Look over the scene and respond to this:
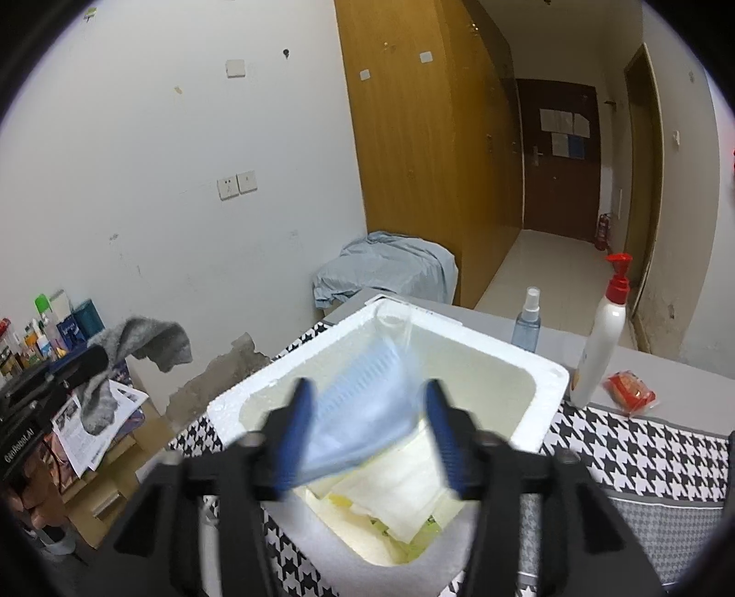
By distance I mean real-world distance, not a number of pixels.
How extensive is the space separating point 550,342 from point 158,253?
1.125 meters

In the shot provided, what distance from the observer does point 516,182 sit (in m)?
2.520

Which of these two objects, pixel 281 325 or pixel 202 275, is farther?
pixel 281 325

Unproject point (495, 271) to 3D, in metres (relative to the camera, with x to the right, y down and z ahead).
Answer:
(1.083, -0.350, 2.200)

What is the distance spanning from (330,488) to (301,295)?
121.1cm

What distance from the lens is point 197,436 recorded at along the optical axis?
1.058 ft

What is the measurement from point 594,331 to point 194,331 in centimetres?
117.7

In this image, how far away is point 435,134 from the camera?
3.632 feet

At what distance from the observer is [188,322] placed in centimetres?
92.3

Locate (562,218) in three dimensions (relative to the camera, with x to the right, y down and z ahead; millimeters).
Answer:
(2475, -1192, 2816)

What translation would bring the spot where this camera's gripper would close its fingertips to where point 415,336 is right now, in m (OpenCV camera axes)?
(0.036, -0.017, 0.092)

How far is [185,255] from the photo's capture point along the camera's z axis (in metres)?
0.855

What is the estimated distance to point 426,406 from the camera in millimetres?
104

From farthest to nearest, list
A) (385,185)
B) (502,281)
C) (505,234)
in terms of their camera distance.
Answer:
(505,234) > (502,281) > (385,185)

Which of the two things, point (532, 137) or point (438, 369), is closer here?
point (438, 369)

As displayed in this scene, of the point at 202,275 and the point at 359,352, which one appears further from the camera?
the point at 202,275

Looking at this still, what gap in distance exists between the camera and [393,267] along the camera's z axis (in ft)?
4.204

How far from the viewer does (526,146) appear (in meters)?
2.639

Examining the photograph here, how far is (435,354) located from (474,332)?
0.035 m

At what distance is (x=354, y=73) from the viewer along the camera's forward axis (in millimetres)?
1116

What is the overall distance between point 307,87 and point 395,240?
0.954 m

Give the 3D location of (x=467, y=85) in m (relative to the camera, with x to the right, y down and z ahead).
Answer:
(0.532, -1.219, 1.071)

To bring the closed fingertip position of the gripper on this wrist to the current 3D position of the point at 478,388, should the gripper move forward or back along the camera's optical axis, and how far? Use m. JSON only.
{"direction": "forward", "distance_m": 0.061}

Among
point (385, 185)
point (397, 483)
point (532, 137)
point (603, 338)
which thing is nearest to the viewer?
point (397, 483)

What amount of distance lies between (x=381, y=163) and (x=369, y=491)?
4.960 ft

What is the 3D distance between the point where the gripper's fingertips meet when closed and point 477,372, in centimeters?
9.6

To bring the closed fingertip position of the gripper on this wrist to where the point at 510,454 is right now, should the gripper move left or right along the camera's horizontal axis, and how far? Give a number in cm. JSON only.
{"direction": "right", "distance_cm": 3.8}
